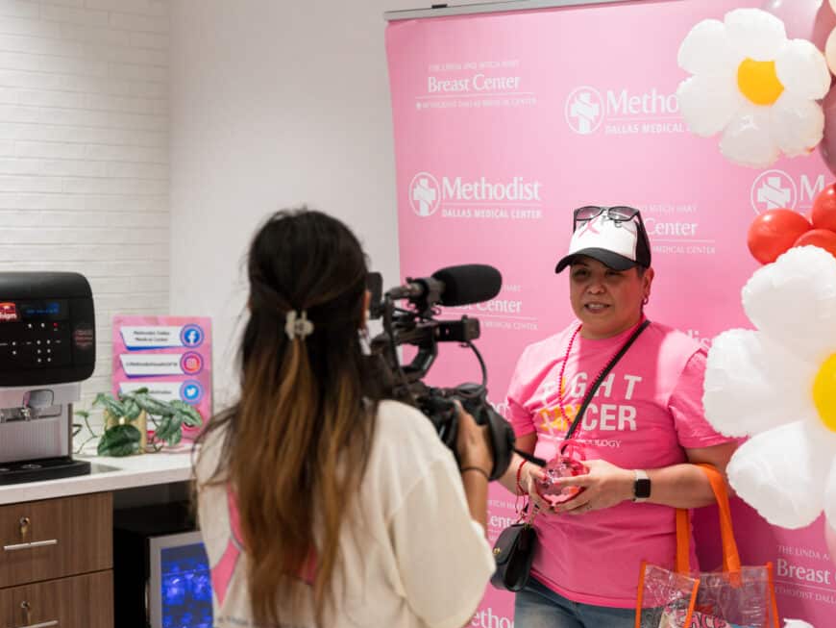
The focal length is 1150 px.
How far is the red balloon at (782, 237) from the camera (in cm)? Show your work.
Opposite edges: (752, 257), (805, 217)
True size ≈ 13.6 cm
Apparent size = √((805 - 752)² + (257 - 217)²) = 66 px
Depth = focal length · true size / apparent size = 1150 · 13.6 / 66 = 237.0 cm
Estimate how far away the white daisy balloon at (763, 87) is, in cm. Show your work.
Opposite edges: (754, 8), (754, 167)
True size ≈ 30.4 cm
Apparent size = 167 - 8 = 159 px
Depth = focal length · true size / apparent size = 1150 · 30.4 / 159 = 219.9 cm
